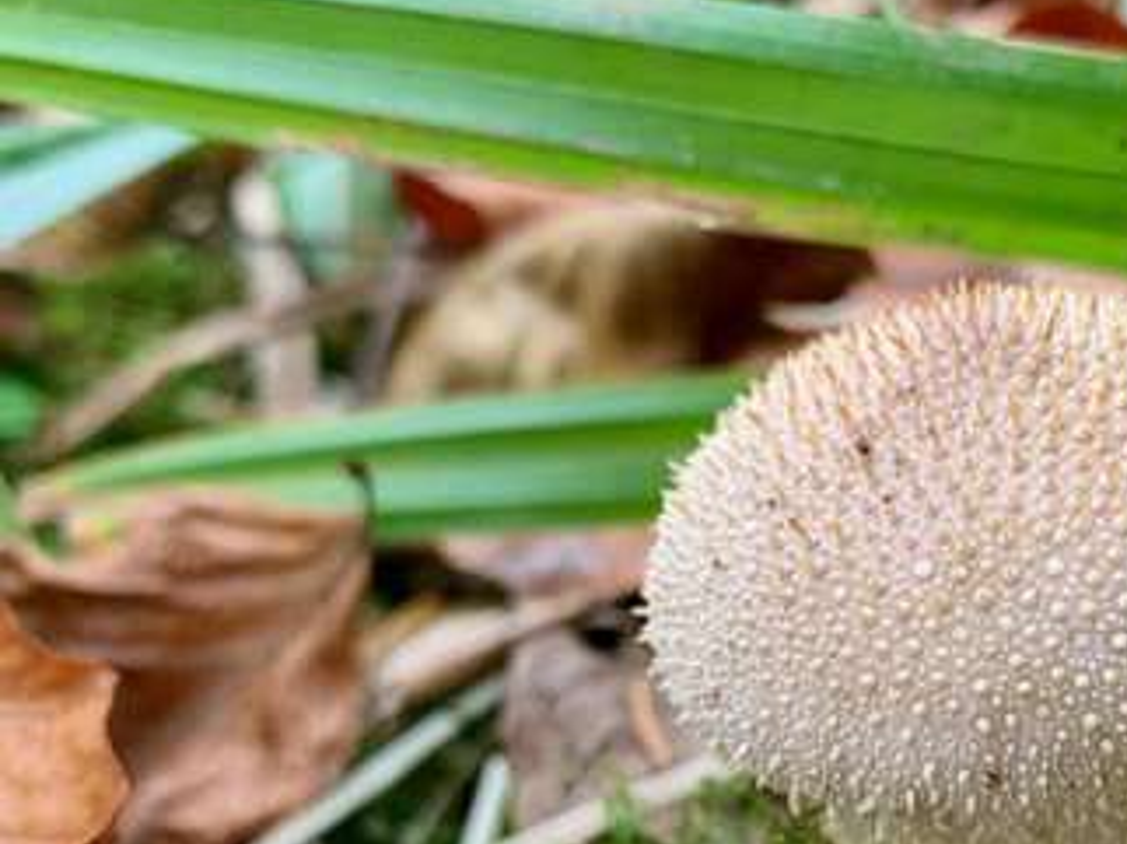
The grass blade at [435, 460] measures 9 mm across.
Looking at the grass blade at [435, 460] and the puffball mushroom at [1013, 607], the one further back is the grass blade.
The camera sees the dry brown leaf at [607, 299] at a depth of 240 mm.
